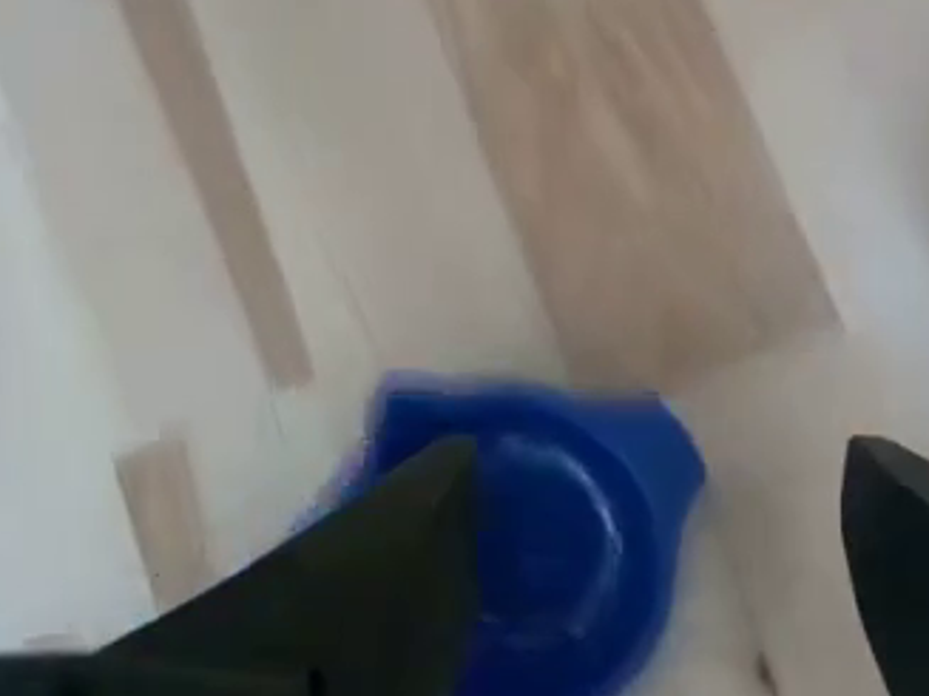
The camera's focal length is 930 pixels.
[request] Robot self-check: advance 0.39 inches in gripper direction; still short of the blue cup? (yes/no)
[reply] Yes.
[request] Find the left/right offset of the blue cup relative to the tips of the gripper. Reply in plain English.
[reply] From here, 0.3 inches left.
